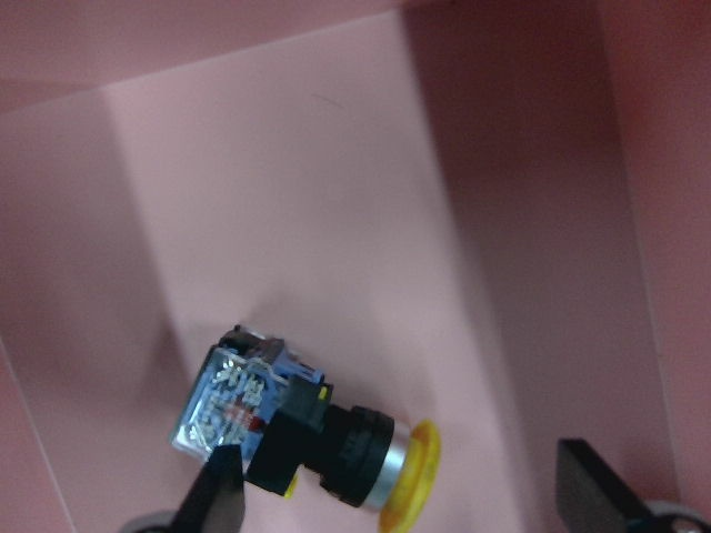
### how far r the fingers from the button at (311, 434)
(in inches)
Approximately 1.1 inches.

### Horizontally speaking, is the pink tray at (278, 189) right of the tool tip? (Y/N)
N.

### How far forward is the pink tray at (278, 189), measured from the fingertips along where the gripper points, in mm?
Approximately 16 millimetres.

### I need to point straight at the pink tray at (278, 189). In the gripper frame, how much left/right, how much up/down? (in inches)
Left: 1.5 inches / up: 3.2 inches.

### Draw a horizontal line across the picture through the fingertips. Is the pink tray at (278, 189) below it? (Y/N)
N.

